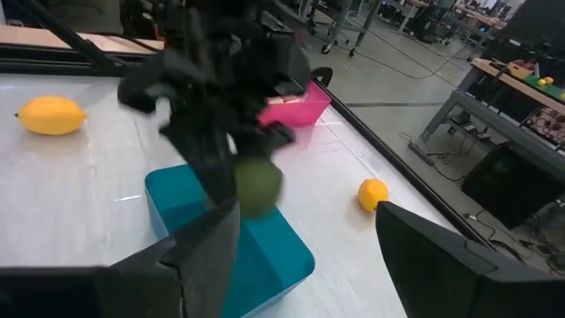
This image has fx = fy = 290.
Would `dist(the green oval fruit at [258, 175]) > dist(the yellow fruit at [51, 115])` evaluate to true, with dist measured from the camera?
A. no B. yes

A

If this photo were flipped top-to-bottom, would the green oval fruit at [258, 175] appear to the left or right of the yellow fruit at [51, 115]?
A. left B. right

B

Assuming identical actual sizes, which would cover fewer pixels: the green oval fruit at [258, 175] or the yellow fruit at [51, 115]?
A. the yellow fruit B. the green oval fruit

A

Which side edge of the image does the yellow fruit at [51, 115] fail to be nearer to than the green oval fruit at [258, 175], left or right?
A. right B. left

A

If you crop this photo from the bottom edge upward, is the green oval fruit at [258, 175] the last of the two to be cut away, compared with the yellow fruit at [51, 115]?
A. yes B. no

B

